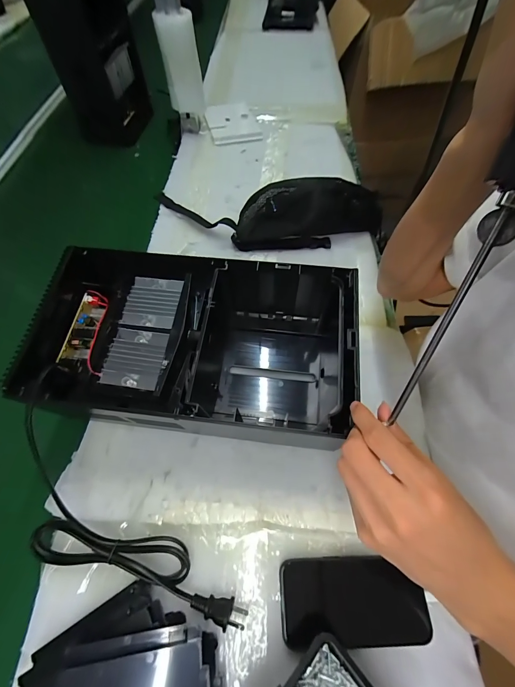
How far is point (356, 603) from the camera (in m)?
0.309
